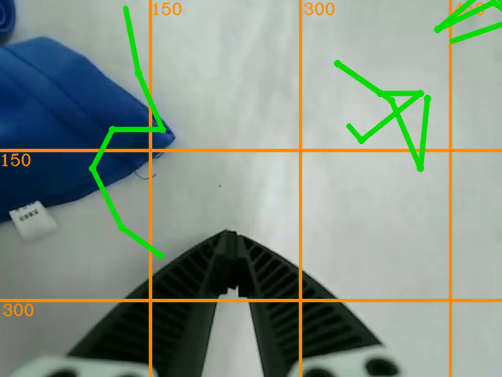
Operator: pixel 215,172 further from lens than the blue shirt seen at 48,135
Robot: Yes.
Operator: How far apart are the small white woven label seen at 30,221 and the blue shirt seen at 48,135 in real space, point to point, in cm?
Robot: 4.7 centimeters.
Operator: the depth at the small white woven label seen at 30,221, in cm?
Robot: 14.1 centimeters.
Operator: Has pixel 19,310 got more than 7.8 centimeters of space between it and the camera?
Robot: Yes.
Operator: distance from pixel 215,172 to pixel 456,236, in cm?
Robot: 8.2 centimeters.
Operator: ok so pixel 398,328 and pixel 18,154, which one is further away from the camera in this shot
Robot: Pixel 398,328.
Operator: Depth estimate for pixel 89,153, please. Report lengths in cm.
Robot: 11.8 centimeters.
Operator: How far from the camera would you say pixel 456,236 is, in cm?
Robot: 12.7 centimeters.
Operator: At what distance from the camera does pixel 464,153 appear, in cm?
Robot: 12.3 centimeters.
